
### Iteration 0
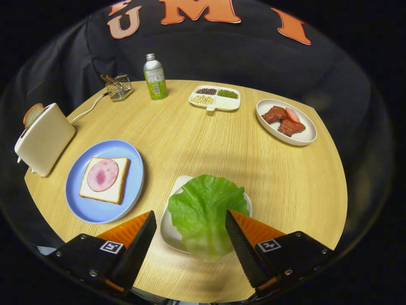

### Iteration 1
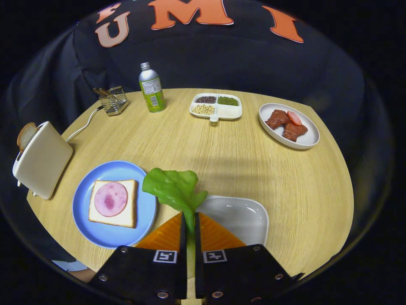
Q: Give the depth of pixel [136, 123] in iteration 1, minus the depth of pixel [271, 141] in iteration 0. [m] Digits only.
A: 0.088
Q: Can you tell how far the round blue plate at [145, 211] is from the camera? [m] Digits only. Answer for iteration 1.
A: 0.206

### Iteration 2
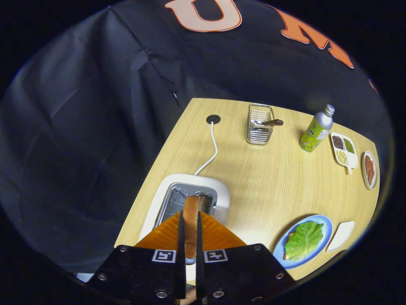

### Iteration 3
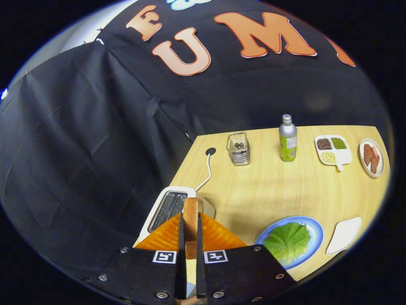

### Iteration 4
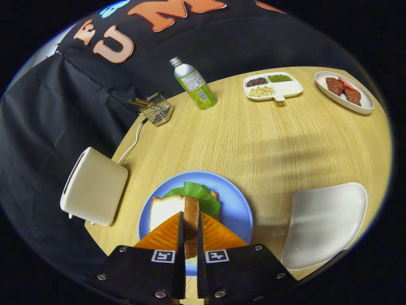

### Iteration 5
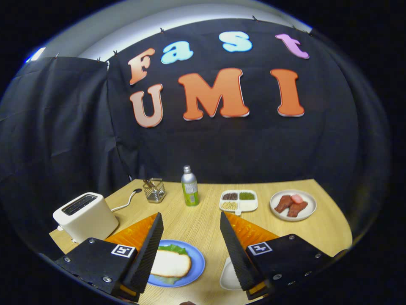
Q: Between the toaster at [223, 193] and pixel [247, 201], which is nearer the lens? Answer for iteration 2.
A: toaster at [223, 193]
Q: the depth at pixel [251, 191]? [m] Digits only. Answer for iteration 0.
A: 0.238
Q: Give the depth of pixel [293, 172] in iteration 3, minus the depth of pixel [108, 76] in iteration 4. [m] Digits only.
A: -0.263
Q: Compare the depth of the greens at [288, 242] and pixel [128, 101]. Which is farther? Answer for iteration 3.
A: pixel [128, 101]
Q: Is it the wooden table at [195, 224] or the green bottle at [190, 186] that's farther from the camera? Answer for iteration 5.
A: green bottle
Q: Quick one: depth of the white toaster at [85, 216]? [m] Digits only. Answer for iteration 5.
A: 0.257
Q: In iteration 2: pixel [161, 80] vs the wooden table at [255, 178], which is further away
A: pixel [161, 80]
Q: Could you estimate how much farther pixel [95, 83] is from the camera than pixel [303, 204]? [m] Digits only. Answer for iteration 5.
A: 0.432
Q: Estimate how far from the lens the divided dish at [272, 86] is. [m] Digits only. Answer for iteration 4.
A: 0.291
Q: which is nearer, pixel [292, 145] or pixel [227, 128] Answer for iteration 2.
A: pixel [292, 145]
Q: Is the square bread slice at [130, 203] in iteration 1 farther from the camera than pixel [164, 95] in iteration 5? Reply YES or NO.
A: NO
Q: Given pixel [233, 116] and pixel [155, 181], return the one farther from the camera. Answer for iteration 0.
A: pixel [233, 116]
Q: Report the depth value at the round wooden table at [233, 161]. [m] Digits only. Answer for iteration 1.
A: 0.291
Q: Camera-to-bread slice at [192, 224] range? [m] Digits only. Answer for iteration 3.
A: 0.119
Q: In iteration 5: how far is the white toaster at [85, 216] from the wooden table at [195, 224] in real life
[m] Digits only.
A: 0.379
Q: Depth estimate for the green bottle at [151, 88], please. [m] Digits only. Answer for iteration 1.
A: 0.357
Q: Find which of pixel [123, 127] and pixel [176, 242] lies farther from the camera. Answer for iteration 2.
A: pixel [123, 127]
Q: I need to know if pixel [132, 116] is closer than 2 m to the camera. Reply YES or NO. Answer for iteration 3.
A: YES
